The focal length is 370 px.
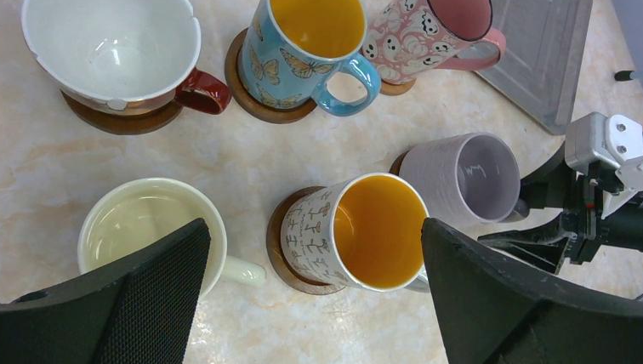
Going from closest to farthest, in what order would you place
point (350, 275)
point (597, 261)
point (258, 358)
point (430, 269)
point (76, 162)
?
point (430, 269)
point (350, 275)
point (76, 162)
point (258, 358)
point (597, 261)

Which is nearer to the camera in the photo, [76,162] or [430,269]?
[430,269]

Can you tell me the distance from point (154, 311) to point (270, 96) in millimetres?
276

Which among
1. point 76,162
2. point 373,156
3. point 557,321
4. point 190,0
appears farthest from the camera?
point 373,156

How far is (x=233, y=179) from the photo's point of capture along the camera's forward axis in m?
0.357

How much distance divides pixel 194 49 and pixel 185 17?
0.098ft

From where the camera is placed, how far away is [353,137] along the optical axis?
424 mm

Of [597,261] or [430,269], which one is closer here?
[430,269]

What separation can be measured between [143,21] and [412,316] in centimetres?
39.6

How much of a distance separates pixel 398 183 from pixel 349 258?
0.111m

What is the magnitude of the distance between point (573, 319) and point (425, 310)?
1.279 feet

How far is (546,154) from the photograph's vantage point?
1.847 ft

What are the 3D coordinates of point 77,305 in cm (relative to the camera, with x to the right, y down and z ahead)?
(-4.5, 2.3, 6.7)

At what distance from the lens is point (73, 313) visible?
6.5 cm

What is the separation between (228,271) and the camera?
26.1cm

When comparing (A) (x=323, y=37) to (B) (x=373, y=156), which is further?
(B) (x=373, y=156)

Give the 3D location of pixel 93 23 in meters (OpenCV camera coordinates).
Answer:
(-0.183, -0.127, 0.287)

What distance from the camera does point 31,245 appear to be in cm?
28.2

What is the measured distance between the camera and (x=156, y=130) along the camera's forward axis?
1.101 feet

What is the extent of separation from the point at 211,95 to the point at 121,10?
0.107 meters

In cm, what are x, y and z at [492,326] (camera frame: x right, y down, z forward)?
(4.2, 3.5, 9.0)

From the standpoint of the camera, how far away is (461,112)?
50.4 cm

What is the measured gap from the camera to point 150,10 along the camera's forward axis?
0.958 ft
